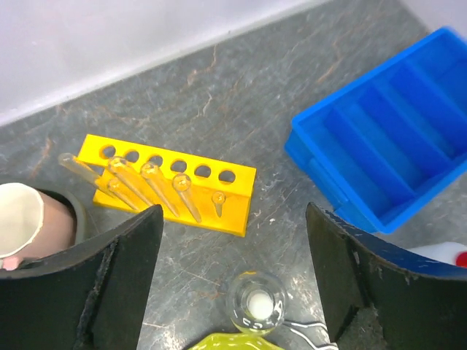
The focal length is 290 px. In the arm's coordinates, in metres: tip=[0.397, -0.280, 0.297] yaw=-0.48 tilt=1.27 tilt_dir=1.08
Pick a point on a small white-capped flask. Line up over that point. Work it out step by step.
Small white-capped flask: at (255, 304)
Going straight down, the gripper lands at: (230, 264)
Offset right in the image ~ 0.025 m
Offset up in the image ~ -0.051 m
Image right, in the arm's axes = (cos(yaw), sin(yaw)) = (cos(-0.48), sin(-0.48)) = (0.887, -0.462)
Image up, in the arm's axes = (-sin(yaw), cos(yaw)) = (0.462, 0.887)
Move = offset right * image right + offset up * image up = 0.025 * (0.887, -0.462) + (-0.051) * (0.462, 0.887) = (-0.001, -0.057) m
Target = tip + move = (0.397, -0.280) + (-0.001, -0.057) = (0.396, -0.337) m
Length of the move = sqrt((-0.001)**2 + (-0.057)**2) = 0.057 m
Already lined up (within 0.02 m)? 0.057 >= 0.02, so no
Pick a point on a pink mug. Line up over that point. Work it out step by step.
Pink mug: at (19, 219)
Going straight down, the gripper lands at: (230, 264)
Offset right in the image ~ -0.258 m
Offset up in the image ~ 0.044 m
Image right, in the arm's axes = (cos(yaw), sin(yaw)) = (cos(-0.48), sin(-0.48)) = (0.887, -0.462)
Image up, in the arm's axes = (-sin(yaw), cos(yaw)) = (0.462, 0.887)
Move = offset right * image right + offset up * image up = -0.258 * (0.887, -0.462) + 0.044 * (0.462, 0.887) = (-0.209, 0.158) m
Target = tip + move = (0.397, -0.280) + (-0.209, 0.158) = (0.188, -0.122) m
Length of the move = sqrt((-0.209)**2 + 0.158**2) = 0.262 m
Already lined up (within 0.02 m)? 0.262 >= 0.02, so no
